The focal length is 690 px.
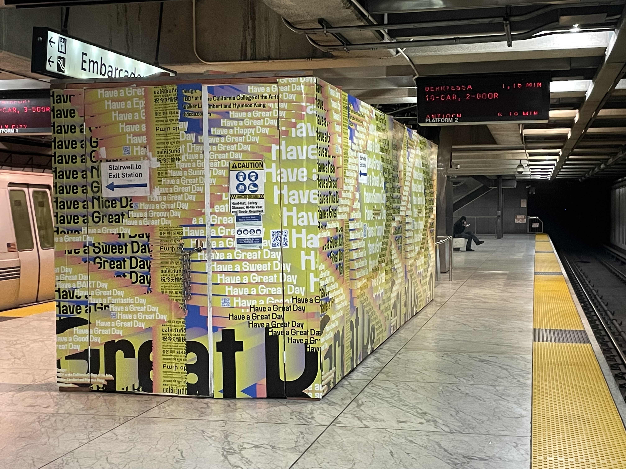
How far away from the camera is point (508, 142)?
15703mm

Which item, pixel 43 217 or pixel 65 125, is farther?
pixel 43 217

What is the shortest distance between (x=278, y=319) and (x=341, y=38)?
2965 mm

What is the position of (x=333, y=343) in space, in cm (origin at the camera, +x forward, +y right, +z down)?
(559, 17, 89)

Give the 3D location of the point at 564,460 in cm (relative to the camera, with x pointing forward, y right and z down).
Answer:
(395, 145, 130)

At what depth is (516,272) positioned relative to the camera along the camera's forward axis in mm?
16250

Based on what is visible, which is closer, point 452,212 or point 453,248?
point 453,248

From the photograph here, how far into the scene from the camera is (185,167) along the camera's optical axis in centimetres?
534

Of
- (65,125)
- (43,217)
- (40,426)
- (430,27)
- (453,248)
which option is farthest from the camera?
(453,248)

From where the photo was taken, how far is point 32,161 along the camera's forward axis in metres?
16.0

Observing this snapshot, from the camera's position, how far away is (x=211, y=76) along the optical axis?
5.28 m

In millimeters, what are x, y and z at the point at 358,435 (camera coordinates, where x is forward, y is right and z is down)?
(4426, 296, 1299)

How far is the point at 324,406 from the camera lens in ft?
16.8

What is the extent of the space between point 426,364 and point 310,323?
66.8 inches

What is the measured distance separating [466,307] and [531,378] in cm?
439

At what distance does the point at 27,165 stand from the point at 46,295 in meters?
5.44

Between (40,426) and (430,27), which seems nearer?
(40,426)

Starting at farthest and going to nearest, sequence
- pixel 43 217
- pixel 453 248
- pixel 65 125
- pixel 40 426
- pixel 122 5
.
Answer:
pixel 453 248, pixel 43 217, pixel 122 5, pixel 65 125, pixel 40 426

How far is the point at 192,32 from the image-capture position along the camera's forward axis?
324 inches

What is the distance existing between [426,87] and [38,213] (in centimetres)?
677

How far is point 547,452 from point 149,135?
11.9 ft

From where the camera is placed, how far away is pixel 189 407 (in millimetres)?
5113

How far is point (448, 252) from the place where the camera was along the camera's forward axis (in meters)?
14.9
